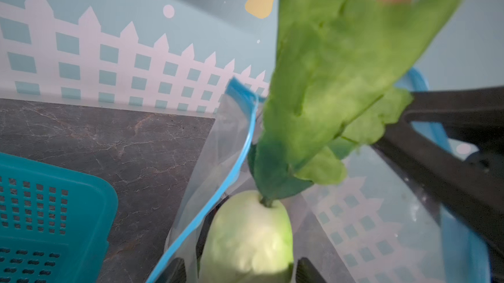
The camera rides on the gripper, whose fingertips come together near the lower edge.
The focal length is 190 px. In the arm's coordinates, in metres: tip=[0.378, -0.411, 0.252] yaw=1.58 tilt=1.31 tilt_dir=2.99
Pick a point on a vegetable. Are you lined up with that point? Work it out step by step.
Vegetable: pixel (351, 40)
Where the gripper would land, going straight down: (237, 271)
Offset right in the picture ≈ -0.017 m (measured parallel to the ground, though from here the point appears right of the landing spot)
Offset up in the picture ≈ 0.026 m
Picture right, in the arm's axes = (cos(yaw), sin(yaw)) = (cos(1.58), sin(1.58)) = (-0.009, 1.000)
Picture up, in the arm's axes = (-sin(yaw), cos(yaw)) = (-1.000, -0.009)
Move = offset right · picture right + offset up · picture up = -0.017 · (-0.009, 1.000) + 0.026 · (-1.000, -0.009) = (-0.026, -0.017) m
Target = tip + move = (0.378, -0.411) + (-0.026, -0.017) = (0.352, -0.428) m
Length of the move = √((-0.026)² + (-0.017)²) = 0.031 m
Lined up (within 0.02 m)? 0.031 ≥ 0.02, so no
